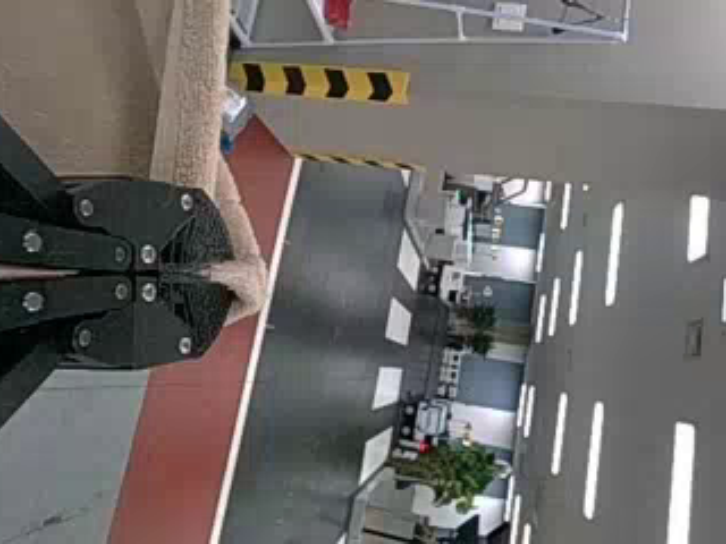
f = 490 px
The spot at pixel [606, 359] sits 555.3 centimeters from the camera.
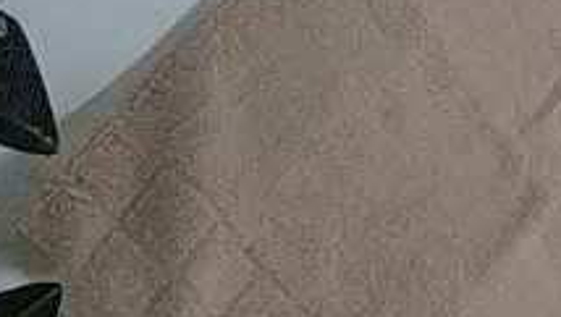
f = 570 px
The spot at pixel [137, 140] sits 22.5 centimeters from the camera.
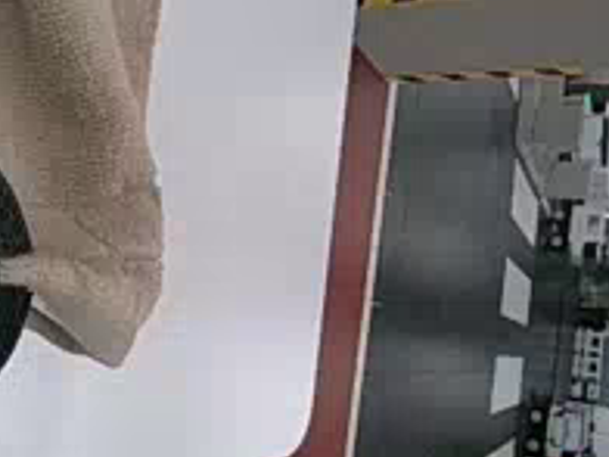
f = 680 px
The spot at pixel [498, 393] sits 654.9 centimeters from the camera.
